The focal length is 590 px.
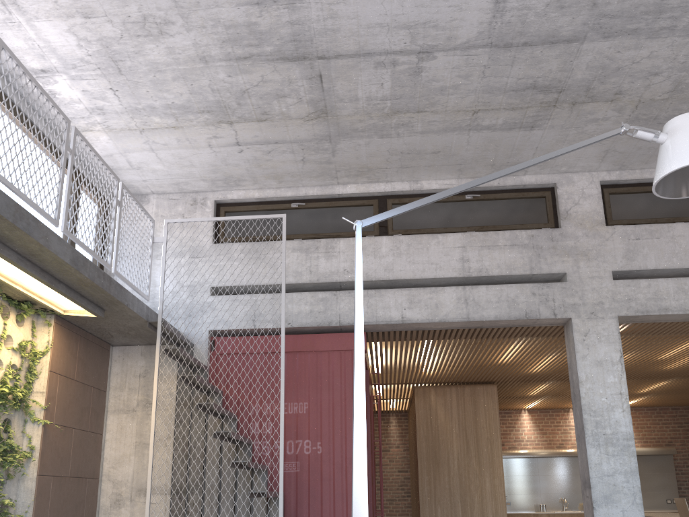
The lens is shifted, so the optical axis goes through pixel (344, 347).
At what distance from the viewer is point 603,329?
6827 mm

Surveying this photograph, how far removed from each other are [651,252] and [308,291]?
13.7 ft

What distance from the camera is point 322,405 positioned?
6970 mm

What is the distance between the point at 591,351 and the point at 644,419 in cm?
878

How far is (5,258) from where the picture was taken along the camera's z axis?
14.3 feet

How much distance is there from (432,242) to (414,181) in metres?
0.86

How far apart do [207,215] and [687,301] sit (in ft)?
19.3

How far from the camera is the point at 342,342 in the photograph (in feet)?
23.4

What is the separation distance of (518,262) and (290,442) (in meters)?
3.47

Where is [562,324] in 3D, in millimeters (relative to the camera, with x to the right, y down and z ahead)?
(2644, -282, 7146)

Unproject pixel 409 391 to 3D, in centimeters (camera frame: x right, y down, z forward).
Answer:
(128, 87, 1162)

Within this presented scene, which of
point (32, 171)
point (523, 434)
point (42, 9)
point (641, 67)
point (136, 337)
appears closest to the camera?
point (42, 9)

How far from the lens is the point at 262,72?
552 centimetres

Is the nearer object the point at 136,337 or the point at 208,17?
the point at 208,17

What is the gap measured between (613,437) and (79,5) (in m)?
6.57

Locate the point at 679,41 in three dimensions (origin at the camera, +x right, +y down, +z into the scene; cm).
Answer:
(297, -270, 522)

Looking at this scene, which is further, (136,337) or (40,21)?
(136,337)

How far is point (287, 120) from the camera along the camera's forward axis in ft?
20.4

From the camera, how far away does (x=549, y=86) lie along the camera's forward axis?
577 centimetres

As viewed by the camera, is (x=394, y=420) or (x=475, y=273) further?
(x=394, y=420)

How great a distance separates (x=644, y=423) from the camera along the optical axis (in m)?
14.2

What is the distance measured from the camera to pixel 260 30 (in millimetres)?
5027

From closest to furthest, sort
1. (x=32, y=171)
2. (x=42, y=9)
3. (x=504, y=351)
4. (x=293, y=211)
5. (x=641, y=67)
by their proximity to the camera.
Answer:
(x=42, y=9), (x=641, y=67), (x=32, y=171), (x=293, y=211), (x=504, y=351)
